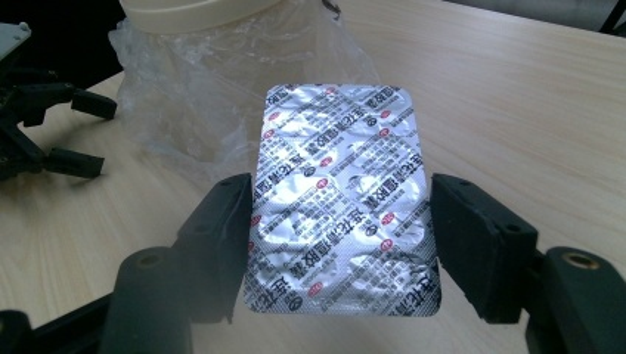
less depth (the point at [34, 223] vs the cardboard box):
Not in frame.
the point at [412, 152] depth value:
9.7 centimeters.
can see the foil blister pack:
Y.
